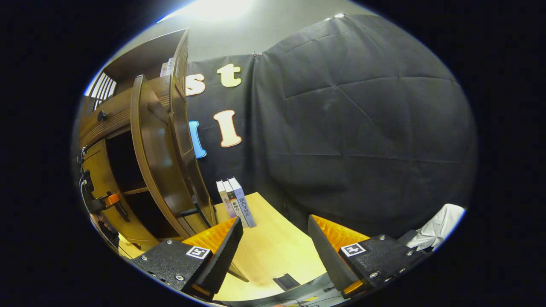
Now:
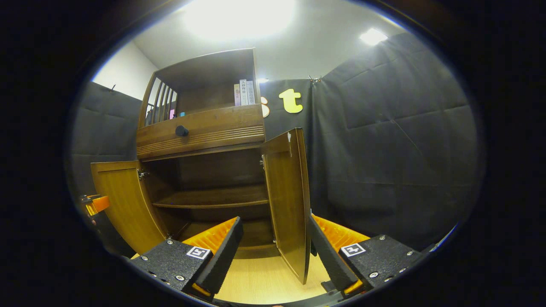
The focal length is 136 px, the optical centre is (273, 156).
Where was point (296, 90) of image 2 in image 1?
[236, 65]
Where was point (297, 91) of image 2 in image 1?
[237, 65]
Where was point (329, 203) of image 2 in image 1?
[274, 179]
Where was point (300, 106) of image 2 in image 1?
[238, 80]
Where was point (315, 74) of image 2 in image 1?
[260, 50]
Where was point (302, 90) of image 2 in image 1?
[243, 64]
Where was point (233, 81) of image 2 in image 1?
[164, 61]
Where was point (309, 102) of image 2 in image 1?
[249, 75]
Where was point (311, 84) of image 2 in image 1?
[254, 58]
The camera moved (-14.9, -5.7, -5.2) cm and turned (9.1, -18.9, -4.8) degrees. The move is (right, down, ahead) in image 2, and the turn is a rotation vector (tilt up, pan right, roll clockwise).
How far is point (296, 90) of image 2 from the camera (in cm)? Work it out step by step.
In image 1: (236, 65)
Lens distortion: too large to triangulate
Depth ≈ 122.6 cm
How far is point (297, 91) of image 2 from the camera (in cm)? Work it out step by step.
In image 1: (237, 65)
Lens distortion: too large to triangulate
Depth ≈ 122.9 cm
